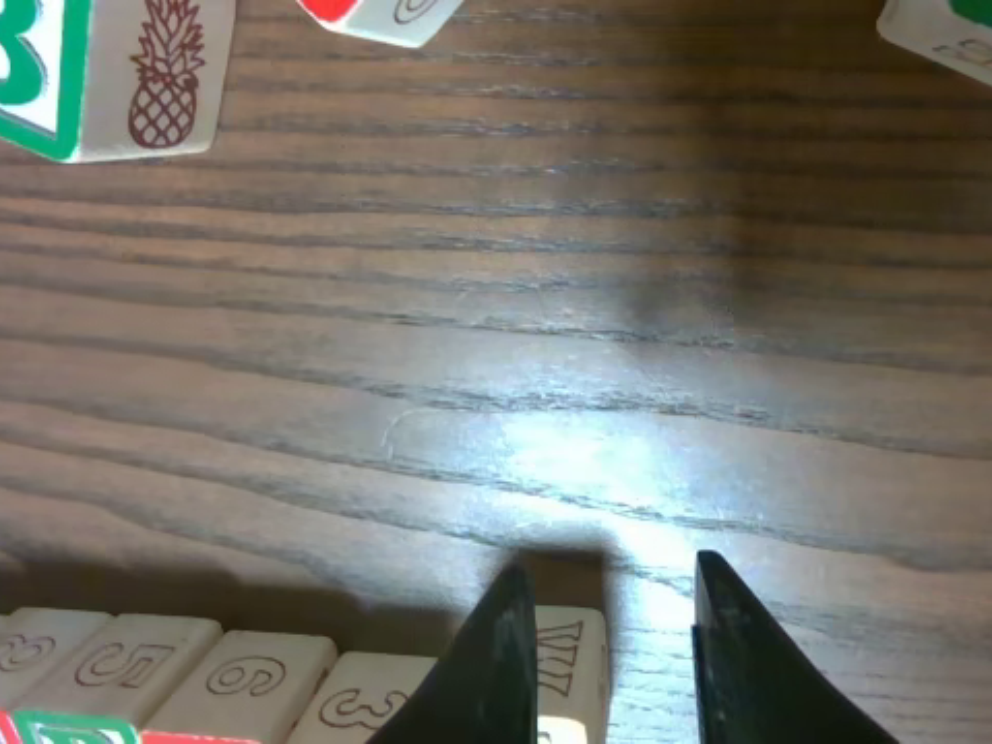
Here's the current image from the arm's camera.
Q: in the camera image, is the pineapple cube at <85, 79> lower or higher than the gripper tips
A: higher
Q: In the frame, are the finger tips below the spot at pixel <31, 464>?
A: yes
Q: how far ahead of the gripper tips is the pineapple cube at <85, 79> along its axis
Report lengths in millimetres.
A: approximately 29 millimetres
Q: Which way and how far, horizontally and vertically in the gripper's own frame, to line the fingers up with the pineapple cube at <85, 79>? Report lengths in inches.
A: 2.8 inches left and 2.7 inches up
